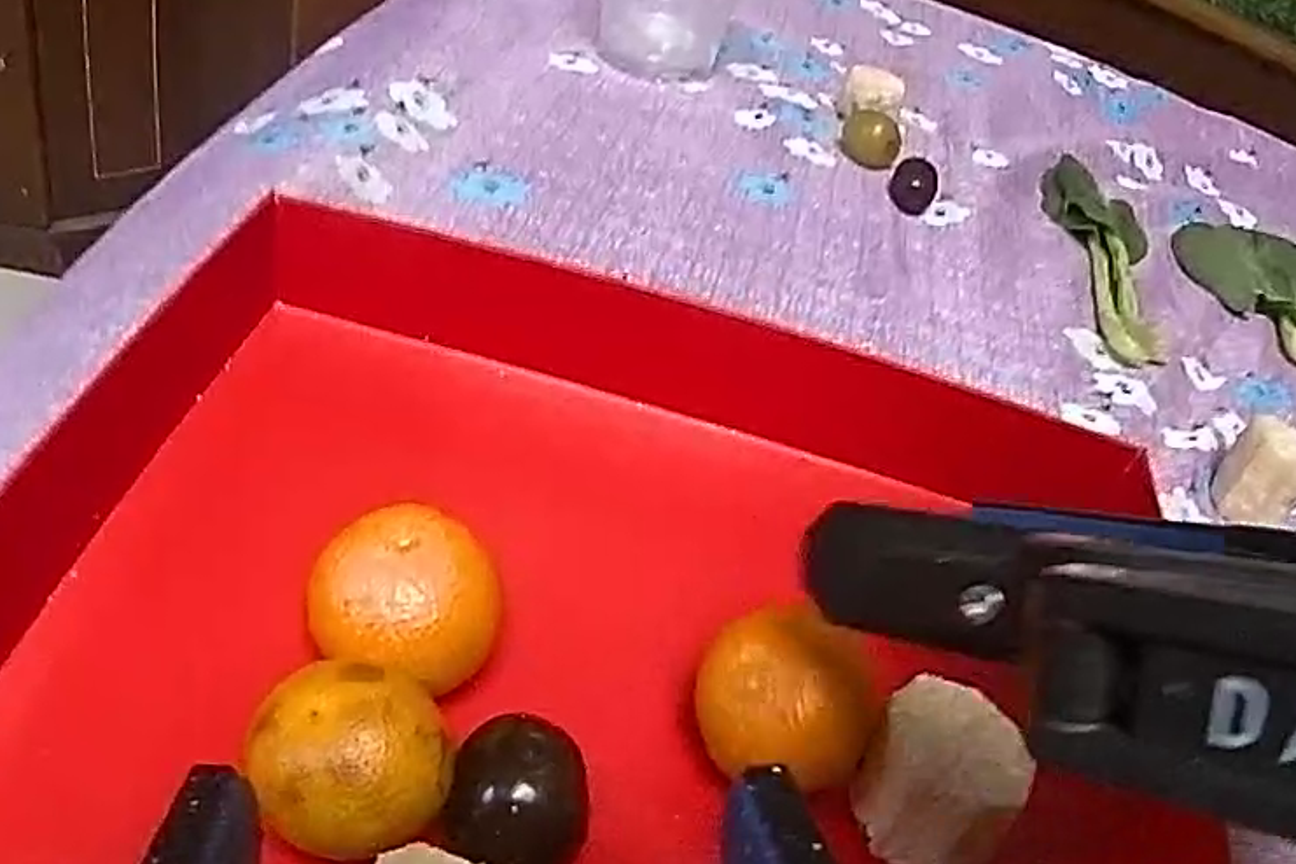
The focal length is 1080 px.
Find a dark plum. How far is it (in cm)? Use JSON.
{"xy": [516, 821], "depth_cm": 16.4}
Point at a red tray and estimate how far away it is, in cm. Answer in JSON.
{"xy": [674, 366], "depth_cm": 26.1}
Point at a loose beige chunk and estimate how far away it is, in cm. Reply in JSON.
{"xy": [1268, 471], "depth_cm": 26.2}
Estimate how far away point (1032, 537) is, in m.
0.121
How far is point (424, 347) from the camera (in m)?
0.274
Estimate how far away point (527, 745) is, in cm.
17.1
